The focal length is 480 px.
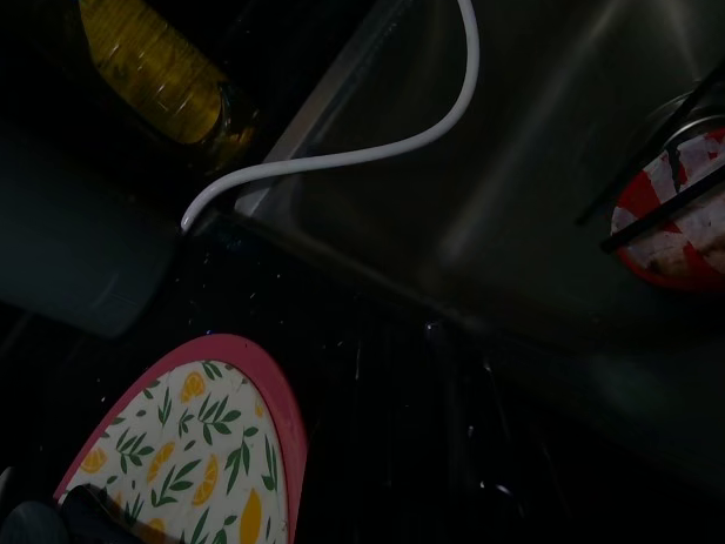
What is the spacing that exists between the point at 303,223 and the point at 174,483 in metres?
0.192

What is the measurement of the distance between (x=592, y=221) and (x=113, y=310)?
0.378m

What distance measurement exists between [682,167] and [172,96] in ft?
1.228

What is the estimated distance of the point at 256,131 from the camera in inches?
15.58

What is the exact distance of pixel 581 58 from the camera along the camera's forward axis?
0.462 meters

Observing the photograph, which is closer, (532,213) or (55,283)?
(55,283)

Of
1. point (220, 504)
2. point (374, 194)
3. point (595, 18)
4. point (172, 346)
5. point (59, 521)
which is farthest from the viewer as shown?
point (595, 18)

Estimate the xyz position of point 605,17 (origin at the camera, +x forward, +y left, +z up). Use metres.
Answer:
(0.469, -0.250, 0.262)

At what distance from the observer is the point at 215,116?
0.380 m

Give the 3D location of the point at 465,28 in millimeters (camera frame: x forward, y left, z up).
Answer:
(399, -90, 211)

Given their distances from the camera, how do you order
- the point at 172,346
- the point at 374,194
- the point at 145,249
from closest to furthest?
the point at 172,346
the point at 145,249
the point at 374,194

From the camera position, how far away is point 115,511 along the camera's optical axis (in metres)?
0.210

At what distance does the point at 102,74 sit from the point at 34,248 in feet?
0.469

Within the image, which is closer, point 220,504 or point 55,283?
point 220,504

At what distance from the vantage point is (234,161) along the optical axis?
388 millimetres

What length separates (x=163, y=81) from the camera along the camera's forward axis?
35.7 cm

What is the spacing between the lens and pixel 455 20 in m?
0.403

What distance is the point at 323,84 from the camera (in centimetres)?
36.7

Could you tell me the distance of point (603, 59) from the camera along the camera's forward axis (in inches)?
17.84

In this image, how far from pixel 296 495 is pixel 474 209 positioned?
35.2cm

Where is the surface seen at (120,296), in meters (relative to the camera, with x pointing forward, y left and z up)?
(0.323, 0.167, -0.017)

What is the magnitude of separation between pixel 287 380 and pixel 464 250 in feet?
0.999

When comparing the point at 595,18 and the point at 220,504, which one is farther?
the point at 595,18
